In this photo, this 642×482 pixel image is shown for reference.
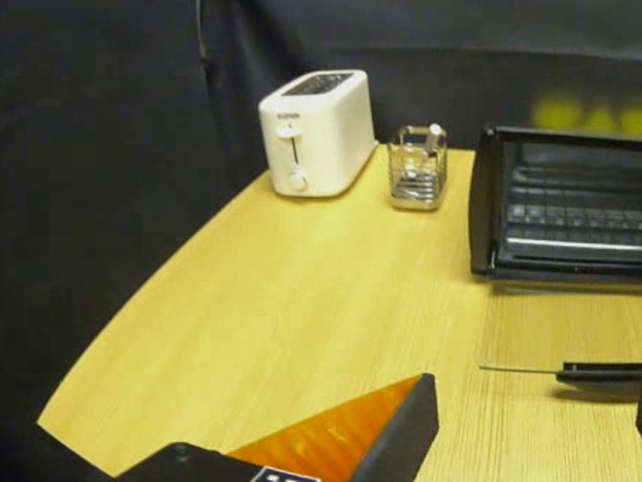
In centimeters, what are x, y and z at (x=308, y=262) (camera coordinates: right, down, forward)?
(-1.5, 2.7, 52.2)

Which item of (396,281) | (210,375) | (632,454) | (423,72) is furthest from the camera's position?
(423,72)

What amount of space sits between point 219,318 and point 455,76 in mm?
620

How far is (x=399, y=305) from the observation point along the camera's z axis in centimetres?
43.6

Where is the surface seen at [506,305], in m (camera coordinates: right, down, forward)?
(0.171, 0.072, 0.404)

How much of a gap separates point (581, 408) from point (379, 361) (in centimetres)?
17.0

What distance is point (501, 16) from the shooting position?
26.73 inches

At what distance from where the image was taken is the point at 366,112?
0.715 m

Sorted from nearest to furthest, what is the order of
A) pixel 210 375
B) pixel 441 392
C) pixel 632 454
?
pixel 632 454, pixel 441 392, pixel 210 375

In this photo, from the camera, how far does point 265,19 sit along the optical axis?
800 mm

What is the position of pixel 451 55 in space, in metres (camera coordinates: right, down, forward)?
(0.212, -0.381, 0.742)

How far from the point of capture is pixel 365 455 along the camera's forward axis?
0.344 ft

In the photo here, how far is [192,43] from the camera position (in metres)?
0.806

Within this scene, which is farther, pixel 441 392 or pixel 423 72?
pixel 423 72

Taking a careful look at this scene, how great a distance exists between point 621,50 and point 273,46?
0.673 m

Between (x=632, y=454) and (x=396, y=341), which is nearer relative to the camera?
(x=632, y=454)

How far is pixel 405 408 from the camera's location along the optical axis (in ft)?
0.415

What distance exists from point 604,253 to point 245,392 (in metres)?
0.371

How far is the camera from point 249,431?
34.1 cm

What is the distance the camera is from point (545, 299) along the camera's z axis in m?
0.397

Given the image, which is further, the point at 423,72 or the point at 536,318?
the point at 423,72

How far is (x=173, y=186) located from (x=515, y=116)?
2.285 feet

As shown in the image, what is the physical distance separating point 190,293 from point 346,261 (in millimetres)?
186
